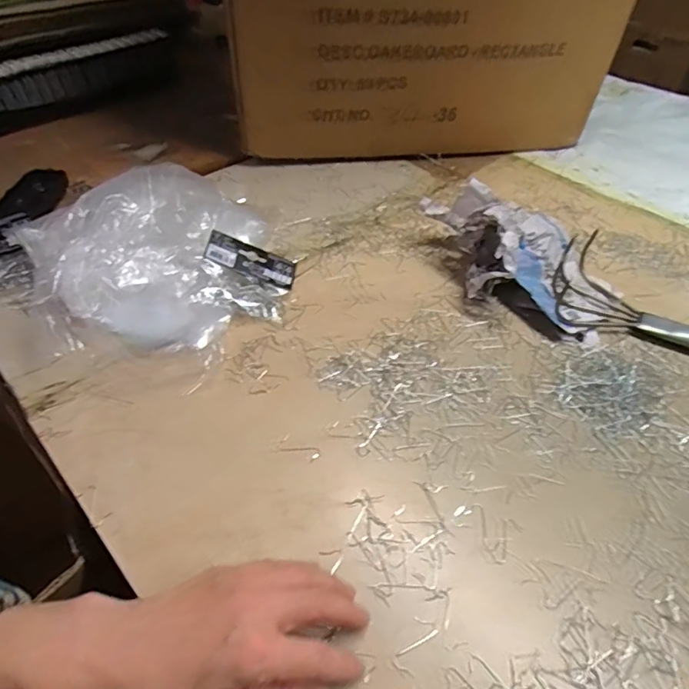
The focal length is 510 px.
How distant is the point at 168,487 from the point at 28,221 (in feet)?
1.206

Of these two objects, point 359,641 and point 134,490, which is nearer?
point 359,641

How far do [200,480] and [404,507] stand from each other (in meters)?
0.161

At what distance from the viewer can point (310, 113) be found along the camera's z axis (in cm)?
68.0

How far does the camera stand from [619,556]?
362 mm

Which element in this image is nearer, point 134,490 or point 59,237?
point 134,490

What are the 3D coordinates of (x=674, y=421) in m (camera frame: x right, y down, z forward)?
(0.286, 0.066, 0.440)

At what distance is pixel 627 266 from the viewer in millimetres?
595

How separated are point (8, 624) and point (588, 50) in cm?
84.2

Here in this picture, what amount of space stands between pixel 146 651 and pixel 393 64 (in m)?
0.662

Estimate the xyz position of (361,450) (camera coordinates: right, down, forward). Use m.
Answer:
(0.014, 0.087, 0.418)

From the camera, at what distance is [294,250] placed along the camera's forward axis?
608mm

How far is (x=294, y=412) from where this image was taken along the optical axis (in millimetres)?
445

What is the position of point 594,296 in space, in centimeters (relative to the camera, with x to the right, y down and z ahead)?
(27.0, -5.2, 54.9)

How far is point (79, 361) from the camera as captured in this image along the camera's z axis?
473 millimetres

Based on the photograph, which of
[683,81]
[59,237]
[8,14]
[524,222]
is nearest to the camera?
[59,237]

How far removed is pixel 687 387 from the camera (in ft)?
1.518

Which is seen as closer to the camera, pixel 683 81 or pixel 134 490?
pixel 134 490

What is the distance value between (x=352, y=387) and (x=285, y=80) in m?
0.427

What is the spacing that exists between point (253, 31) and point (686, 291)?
0.579 m

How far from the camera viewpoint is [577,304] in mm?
540

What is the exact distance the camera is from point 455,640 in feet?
1.061

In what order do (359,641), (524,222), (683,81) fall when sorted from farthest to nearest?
(683,81) → (524,222) → (359,641)
